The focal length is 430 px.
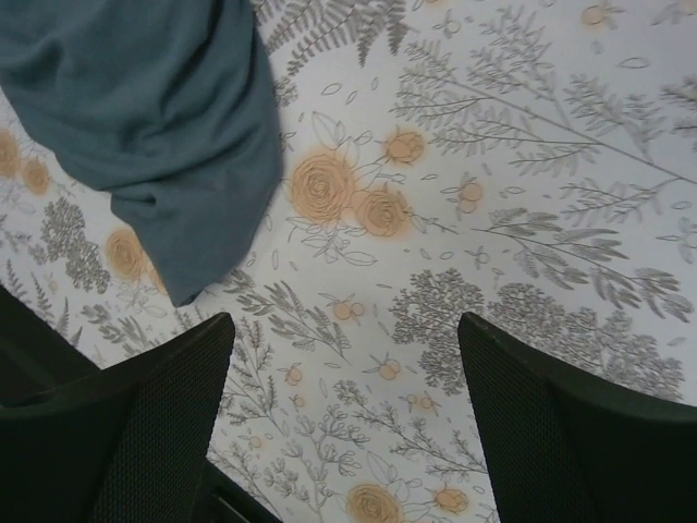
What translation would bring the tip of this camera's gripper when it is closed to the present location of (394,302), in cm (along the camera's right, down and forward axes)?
(2.9, 0.3, 11.0)

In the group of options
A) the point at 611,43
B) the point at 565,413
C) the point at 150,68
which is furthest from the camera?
the point at 150,68

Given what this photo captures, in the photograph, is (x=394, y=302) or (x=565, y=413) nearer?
(x=565, y=413)

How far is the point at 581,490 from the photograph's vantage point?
7.2 centimetres

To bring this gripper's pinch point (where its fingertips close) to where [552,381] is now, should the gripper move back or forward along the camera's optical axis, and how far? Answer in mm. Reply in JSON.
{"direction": "back", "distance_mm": 63}

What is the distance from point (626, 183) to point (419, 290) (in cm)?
11.8

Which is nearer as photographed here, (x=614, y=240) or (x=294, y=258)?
(x=614, y=240)

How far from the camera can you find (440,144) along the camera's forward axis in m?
0.233

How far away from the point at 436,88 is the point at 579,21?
7.2 cm

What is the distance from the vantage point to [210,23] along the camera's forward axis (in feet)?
0.790

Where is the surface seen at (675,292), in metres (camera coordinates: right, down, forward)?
(0.161, 0.013, 0.208)

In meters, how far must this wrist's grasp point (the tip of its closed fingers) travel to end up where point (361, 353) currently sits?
0.130

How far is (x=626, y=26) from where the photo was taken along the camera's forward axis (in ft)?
0.640

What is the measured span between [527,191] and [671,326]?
3.85 inches

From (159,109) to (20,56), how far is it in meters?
0.101

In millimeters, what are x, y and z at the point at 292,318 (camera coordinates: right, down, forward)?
(-38, 35, 286)

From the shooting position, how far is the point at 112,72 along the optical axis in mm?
241

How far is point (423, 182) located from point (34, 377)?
397 millimetres

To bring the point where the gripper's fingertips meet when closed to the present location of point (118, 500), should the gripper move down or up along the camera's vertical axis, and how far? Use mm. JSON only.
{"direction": "down", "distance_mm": 24}

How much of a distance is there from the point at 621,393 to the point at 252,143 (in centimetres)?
23.3

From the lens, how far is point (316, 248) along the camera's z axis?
10.65 inches

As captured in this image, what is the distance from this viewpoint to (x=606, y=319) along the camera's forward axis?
221mm

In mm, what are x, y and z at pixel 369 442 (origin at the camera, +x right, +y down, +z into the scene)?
(14, 118, 284)

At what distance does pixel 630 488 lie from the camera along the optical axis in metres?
0.061

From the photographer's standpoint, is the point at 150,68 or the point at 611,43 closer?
the point at 611,43

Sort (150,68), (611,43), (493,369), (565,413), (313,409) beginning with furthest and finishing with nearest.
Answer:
1. (313,409)
2. (150,68)
3. (611,43)
4. (493,369)
5. (565,413)

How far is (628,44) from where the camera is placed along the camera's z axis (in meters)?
0.196
